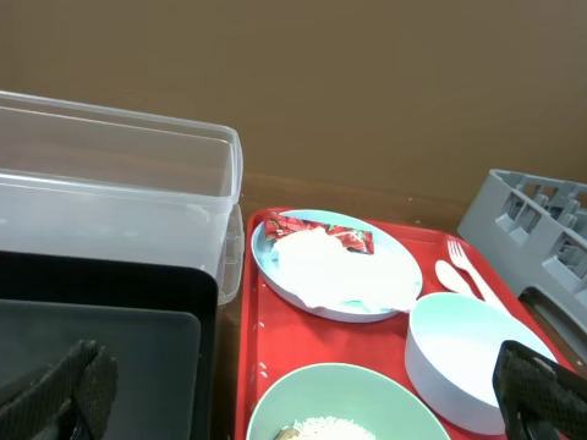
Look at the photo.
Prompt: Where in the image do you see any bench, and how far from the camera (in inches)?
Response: I can't tell, because I don't see any bench.

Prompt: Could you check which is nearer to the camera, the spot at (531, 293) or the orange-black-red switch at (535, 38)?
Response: No orange-black-red switch in view, so I can't say.

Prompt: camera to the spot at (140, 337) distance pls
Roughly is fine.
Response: 12 in

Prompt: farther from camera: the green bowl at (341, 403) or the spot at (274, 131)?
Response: The spot at (274, 131)

